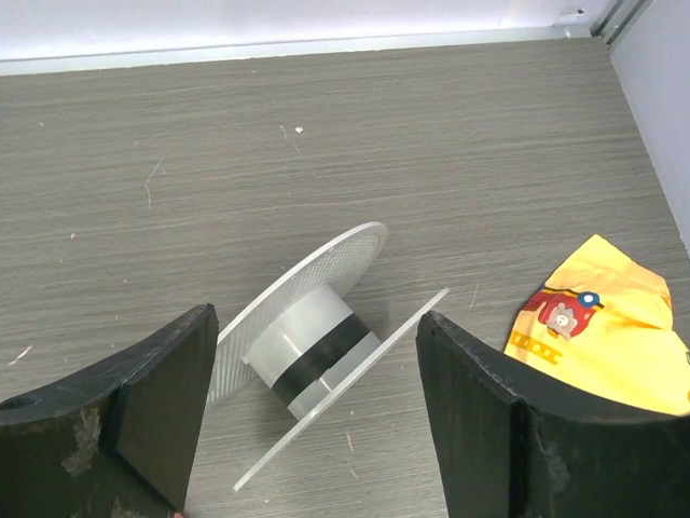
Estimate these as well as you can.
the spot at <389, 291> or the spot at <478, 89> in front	the spot at <389, 291>
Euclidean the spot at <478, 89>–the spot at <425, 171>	134 millimeters
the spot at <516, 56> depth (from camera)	582 millimeters
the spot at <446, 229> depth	491 millimeters
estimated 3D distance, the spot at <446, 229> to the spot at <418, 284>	69 millimeters
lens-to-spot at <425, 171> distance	514 millimeters
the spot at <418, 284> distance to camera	468 millimeters
